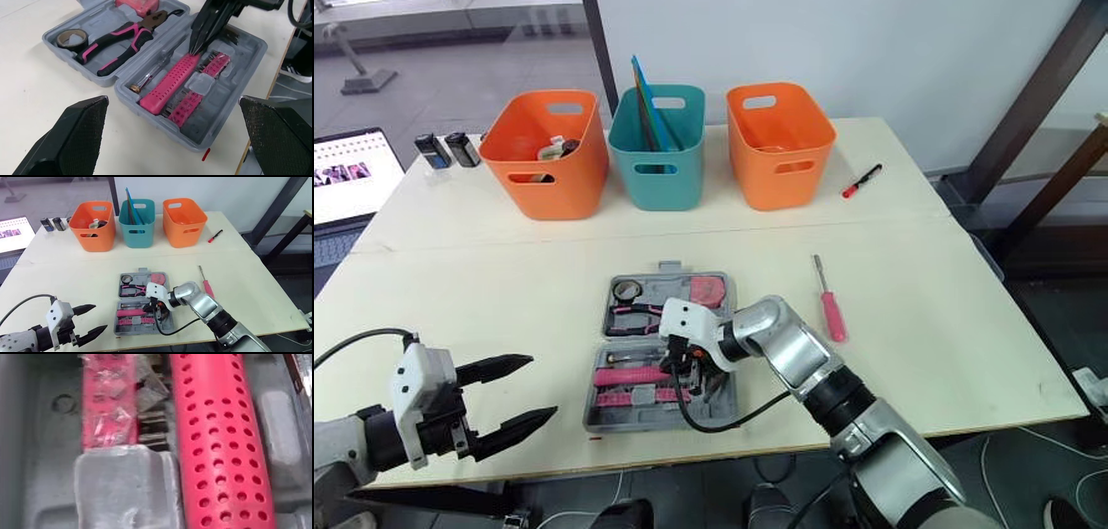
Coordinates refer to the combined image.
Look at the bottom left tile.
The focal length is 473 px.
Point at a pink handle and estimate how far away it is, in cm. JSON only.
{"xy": [213, 427], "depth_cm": 12.5}
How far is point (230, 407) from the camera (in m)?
0.128
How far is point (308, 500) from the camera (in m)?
0.125
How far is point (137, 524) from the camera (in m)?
0.120
